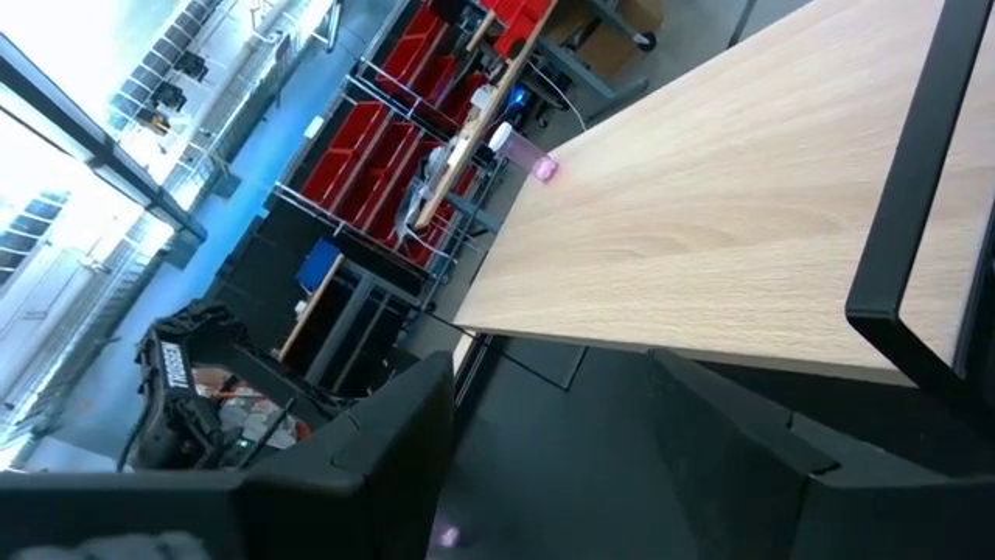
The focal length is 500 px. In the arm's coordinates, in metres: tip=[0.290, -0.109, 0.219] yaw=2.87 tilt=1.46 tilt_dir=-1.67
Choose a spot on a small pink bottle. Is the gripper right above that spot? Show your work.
Small pink bottle: at (509, 145)
Spot straight below the gripper: (807, 510)
Gap right in the image ≈ -0.053 m
Gap up in the image ≈ 0.363 m
Image right, in the arm's axes = (cos(yaw), sin(yaw)) = (cos(2.87), sin(2.87)) = (-0.963, 0.268)
Image up, in the arm's axes = (-sin(yaw), cos(yaw)) = (-0.268, -0.963)
Move = gap right × image right + gap up × image up = -0.053 × (-0.963, 0.268) + 0.363 × (-0.268, -0.963) = (-0.046, -0.364) m
Target = tip + move = (0.290, -0.109) + (-0.046, -0.364) = (0.244, -0.473) m
Distance to move = √((-0.046)² + (-0.364)²) = 0.367 m
Lined up (within 0.02 m)? 0.367 ≥ 0.02, so no
